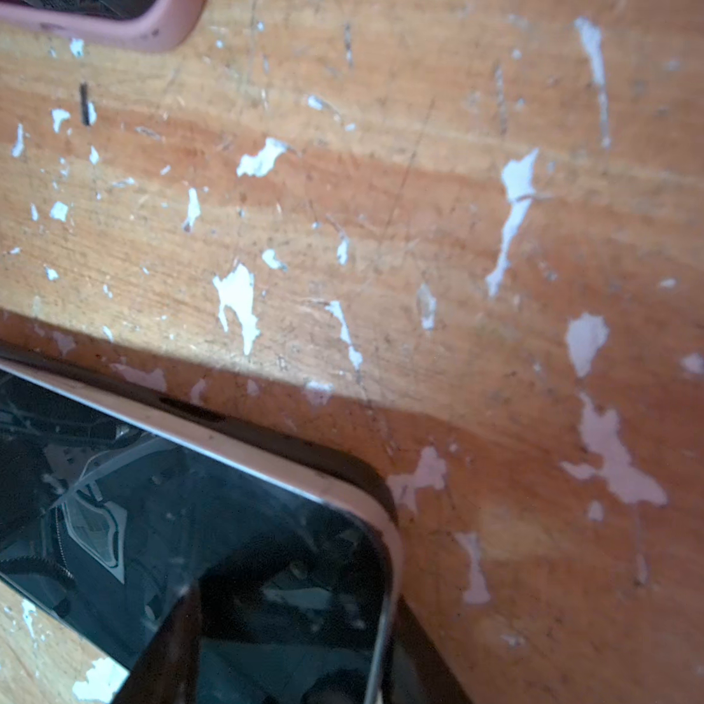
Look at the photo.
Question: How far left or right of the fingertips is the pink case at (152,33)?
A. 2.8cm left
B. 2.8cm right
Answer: A. 2.8cm left

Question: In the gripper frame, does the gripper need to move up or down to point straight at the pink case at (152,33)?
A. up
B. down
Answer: A. up

